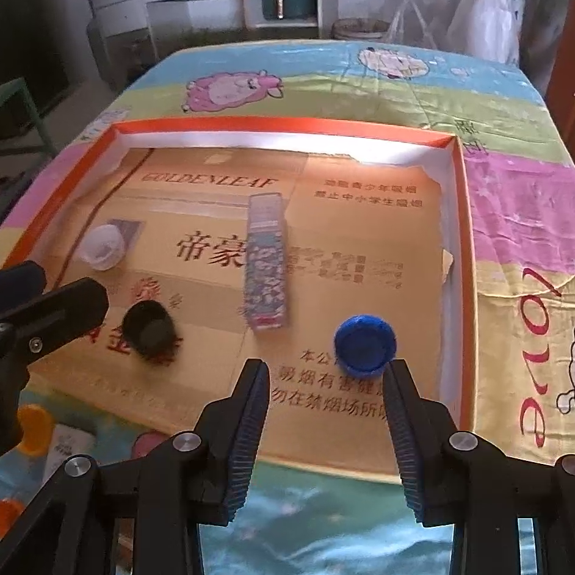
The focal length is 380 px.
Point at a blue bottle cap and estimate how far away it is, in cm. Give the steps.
Position in the image: (365, 344)
Endpoints: (333, 347), (397, 347)
Size in pixels = 397 - 333 = 64 px
True size ≈ 3.1 cm
Depth = focal length * true size / size in pixels = 380 * 3.1 / 64 = 18.4 cm
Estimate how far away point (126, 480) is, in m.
0.066
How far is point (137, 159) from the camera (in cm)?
30.0
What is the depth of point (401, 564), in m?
0.126
